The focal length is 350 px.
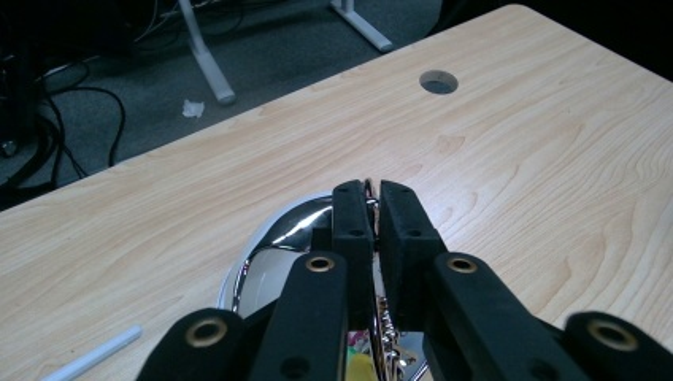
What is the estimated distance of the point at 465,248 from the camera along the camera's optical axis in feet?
1.02

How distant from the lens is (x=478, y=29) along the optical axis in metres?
0.51

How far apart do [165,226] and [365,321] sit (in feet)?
0.96

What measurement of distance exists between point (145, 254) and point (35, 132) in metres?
1.33

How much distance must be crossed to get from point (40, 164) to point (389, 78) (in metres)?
1.31

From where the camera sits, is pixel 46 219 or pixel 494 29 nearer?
pixel 46 219

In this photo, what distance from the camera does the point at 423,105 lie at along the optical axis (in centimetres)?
41.8

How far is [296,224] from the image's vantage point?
0.627 feet

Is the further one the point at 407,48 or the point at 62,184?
the point at 62,184

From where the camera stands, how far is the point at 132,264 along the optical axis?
0.990ft

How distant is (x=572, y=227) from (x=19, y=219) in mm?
524

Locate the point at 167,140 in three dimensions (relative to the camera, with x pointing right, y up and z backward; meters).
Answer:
(-0.615, 0.183, -1.246)

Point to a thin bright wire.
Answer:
(369, 188)

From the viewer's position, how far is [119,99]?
4.489 feet

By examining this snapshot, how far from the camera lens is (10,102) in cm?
118.6

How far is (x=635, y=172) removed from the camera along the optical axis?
1.180ft

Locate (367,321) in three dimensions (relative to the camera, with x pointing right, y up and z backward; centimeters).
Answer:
(0.7, -3.2, -8.3)

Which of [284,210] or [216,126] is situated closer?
[284,210]
